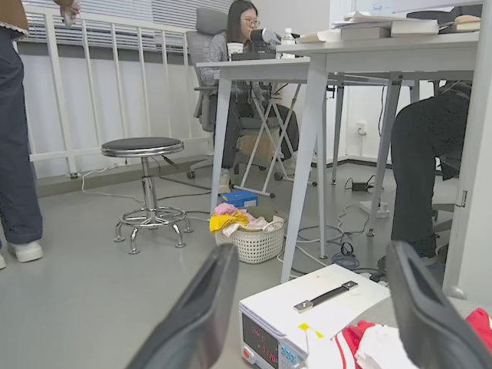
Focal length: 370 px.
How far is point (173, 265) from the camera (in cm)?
154.4
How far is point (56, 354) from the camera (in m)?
1.029
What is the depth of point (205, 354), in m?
0.082
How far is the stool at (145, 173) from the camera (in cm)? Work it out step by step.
Actual span ≈ 41.5 cm
Endpoints: (140, 137), (153, 229)
Apparent span = √((153 − 140)² + (229 − 137)²) = 93 px
Depth = focal length × actual span / apparent span = 370 × 41.5 / 93 = 165.1 cm
